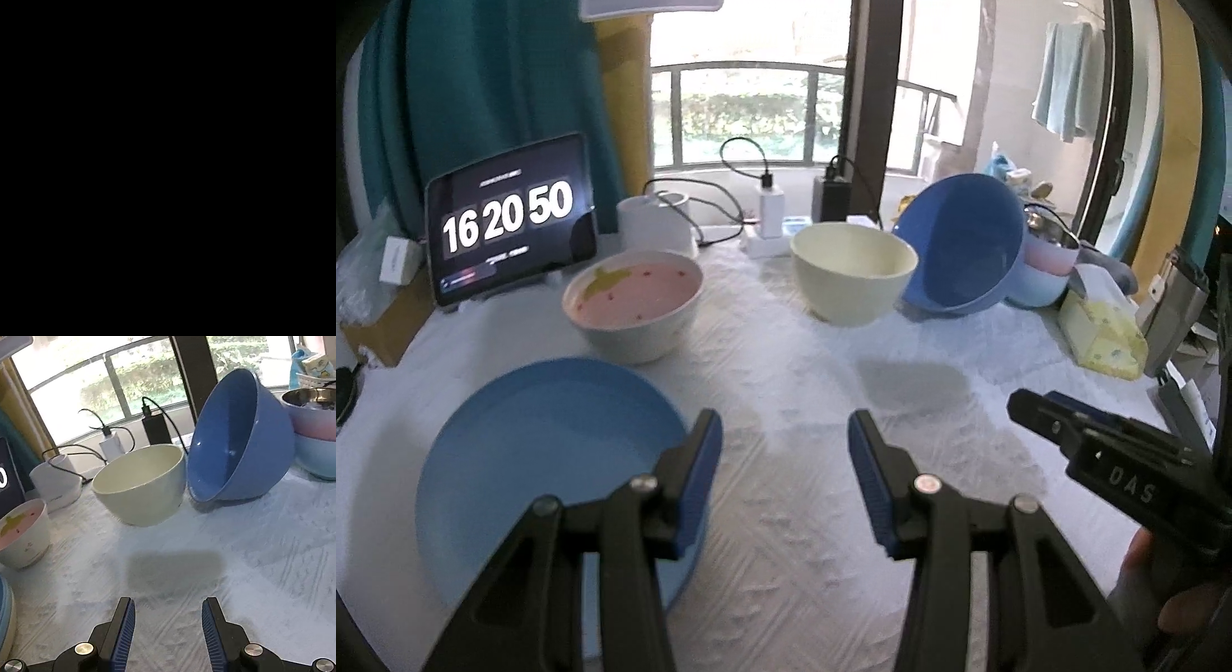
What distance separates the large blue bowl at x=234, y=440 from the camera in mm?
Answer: 325
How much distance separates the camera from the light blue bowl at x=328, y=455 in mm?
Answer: 226
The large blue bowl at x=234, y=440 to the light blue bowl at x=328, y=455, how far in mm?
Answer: 134
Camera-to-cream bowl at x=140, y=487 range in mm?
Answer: 244
